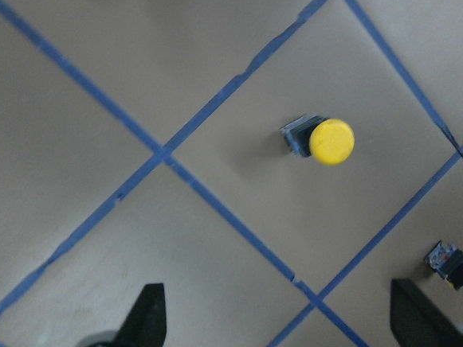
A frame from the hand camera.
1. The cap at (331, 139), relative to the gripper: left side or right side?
right
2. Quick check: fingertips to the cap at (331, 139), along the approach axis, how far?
about 14.2 centimeters
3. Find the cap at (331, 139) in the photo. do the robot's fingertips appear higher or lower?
lower
